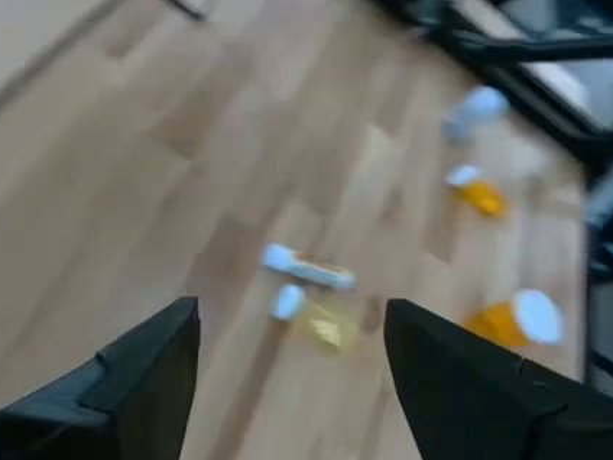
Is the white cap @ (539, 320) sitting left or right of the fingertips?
Right
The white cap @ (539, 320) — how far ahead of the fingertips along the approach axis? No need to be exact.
About 10 in
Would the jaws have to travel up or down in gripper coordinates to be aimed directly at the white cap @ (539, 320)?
Down
